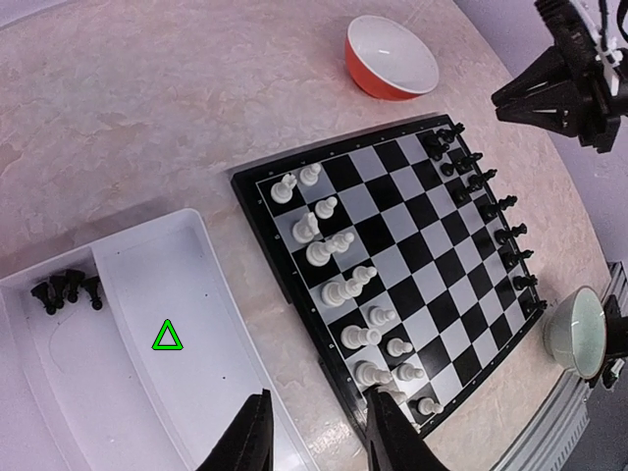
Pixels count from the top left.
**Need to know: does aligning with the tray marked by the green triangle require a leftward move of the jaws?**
Yes.

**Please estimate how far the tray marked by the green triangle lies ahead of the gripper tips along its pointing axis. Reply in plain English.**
The tray marked by the green triangle lies ahead of the gripper tips, along the gripper axis, by 11.6 cm.

